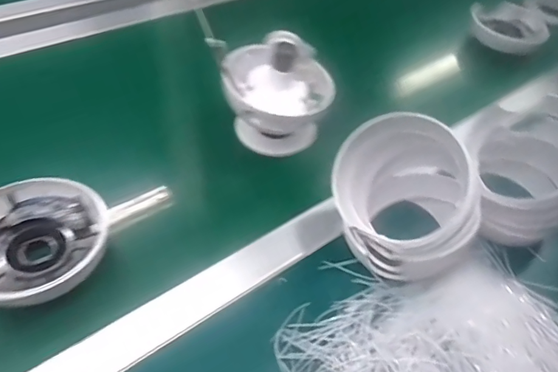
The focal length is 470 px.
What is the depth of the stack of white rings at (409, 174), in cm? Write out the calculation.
Edge pixels: (405, 112), (405, 281)
Physical size ≈ 15.6 cm
Apparent size = 281 - 112 = 169 px
Depth = focal length × physical size / apparent size = 470 × 15.6 / 169 = 43.4 cm
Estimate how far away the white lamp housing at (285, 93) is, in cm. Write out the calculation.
Edge pixels: (277, 30), (277, 157)
Physical size ≈ 14.5 cm
Apparent size = 157 - 30 = 127 px
Depth = focal length × physical size / apparent size = 470 × 14.5 / 127 = 53.7 cm
